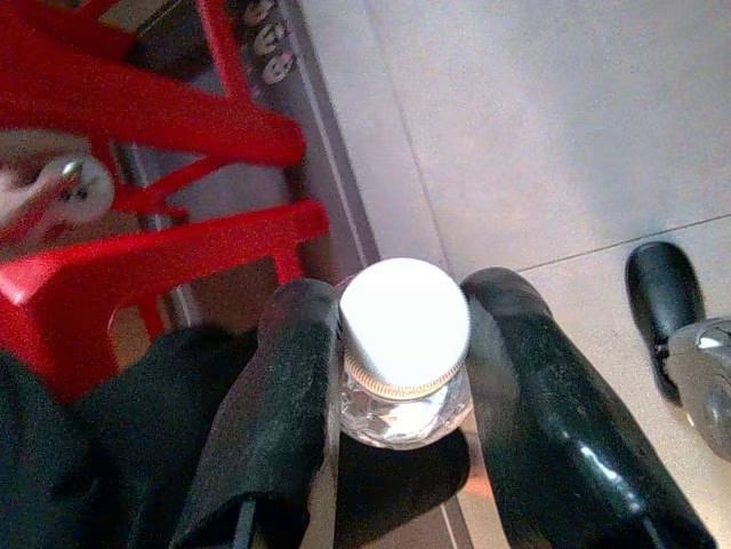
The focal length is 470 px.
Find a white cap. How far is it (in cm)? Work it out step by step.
Location: (404, 315)
Edges: (399, 258), (412, 398)
Apparent size = √((412 − 399)² + (398 − 258)²) = 141 px
Actual size ≈ 2.7 cm
Depth = focal length × actual size / apparent size = 470 × 2.7 / 141 = 9.0 cm
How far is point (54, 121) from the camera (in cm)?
45.0
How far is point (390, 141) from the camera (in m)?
0.72
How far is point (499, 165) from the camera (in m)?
0.65
